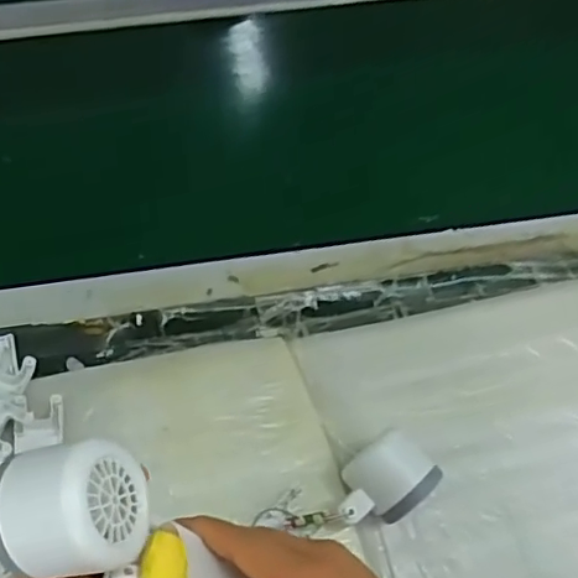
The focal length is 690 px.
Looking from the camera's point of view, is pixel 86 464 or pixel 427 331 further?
pixel 427 331

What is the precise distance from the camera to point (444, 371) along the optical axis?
2.041ft

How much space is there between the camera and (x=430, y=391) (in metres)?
0.612

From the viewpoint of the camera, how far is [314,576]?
12.44 inches

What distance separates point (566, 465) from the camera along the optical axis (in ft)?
1.964

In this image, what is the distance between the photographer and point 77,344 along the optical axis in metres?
0.568

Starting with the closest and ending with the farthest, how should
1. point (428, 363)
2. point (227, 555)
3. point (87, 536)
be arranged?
point (87, 536)
point (227, 555)
point (428, 363)

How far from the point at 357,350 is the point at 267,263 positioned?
0.116 meters

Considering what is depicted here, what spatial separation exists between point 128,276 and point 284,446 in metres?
0.209

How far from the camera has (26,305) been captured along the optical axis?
58.7 cm

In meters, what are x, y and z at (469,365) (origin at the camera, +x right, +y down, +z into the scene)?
(0.151, 0.070, 0.628)

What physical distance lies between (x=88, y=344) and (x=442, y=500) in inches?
12.58

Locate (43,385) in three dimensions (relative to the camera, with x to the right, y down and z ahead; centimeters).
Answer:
(-20.4, 8.0, 54.3)

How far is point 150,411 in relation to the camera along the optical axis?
54.4cm

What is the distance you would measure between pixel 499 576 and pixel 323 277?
0.953 feet

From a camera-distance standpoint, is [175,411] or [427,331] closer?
[175,411]

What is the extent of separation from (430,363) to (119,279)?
28.4cm

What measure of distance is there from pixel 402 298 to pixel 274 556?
1.191 ft

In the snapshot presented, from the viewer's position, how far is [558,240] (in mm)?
720

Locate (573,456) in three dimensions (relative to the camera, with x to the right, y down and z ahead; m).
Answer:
(0.230, 0.142, 0.604)

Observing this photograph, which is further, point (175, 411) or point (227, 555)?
point (175, 411)

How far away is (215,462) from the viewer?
1.758ft

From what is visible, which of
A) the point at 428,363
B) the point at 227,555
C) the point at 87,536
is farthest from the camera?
the point at 428,363
